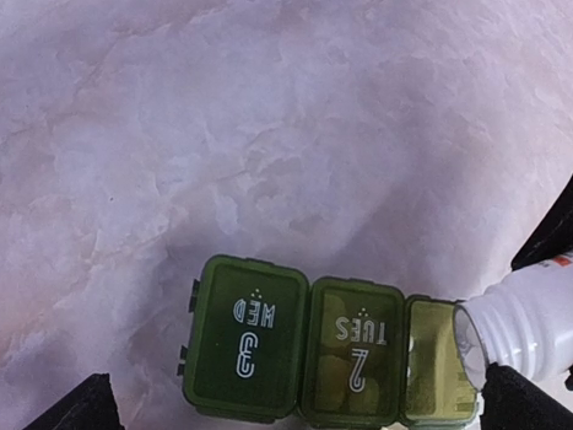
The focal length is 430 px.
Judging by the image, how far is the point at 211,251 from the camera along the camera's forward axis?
0.137 meters

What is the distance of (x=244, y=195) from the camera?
0.147 meters

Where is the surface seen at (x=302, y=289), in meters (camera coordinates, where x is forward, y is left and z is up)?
(0.114, -0.004, -0.020)

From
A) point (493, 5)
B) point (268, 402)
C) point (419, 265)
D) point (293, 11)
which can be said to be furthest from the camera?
point (493, 5)

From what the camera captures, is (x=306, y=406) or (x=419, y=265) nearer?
(x=306, y=406)

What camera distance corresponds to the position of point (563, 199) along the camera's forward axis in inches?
3.99

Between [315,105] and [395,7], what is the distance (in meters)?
0.094

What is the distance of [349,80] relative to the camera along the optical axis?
0.180m

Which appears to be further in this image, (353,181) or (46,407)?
(353,181)

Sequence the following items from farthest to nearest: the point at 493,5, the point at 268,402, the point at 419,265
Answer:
the point at 493,5 > the point at 419,265 > the point at 268,402

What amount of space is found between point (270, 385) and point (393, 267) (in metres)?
0.069

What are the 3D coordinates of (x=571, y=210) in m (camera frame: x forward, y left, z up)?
(0.099, -0.076, 0.000)

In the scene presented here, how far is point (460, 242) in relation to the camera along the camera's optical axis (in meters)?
0.163

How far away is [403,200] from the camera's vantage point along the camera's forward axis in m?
0.164

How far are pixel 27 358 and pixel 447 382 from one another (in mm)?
124

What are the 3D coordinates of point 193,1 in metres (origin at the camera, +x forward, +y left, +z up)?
(0.176, 0.043, 0.095)

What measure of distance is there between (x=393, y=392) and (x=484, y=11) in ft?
0.800

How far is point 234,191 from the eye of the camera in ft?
0.481

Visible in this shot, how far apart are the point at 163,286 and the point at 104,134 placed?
0.058 meters

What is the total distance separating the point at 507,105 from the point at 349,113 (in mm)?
100

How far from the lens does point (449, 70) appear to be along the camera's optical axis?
20.3cm

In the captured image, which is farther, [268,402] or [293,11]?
[293,11]

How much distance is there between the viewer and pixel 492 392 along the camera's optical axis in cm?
8.9
